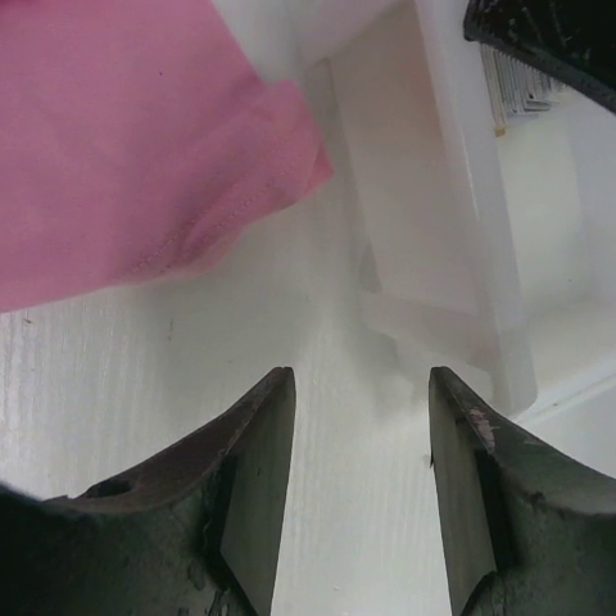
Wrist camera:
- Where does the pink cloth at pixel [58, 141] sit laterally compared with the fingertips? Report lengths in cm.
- 8.3 cm left
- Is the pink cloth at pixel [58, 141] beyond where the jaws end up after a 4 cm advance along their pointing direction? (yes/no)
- Yes
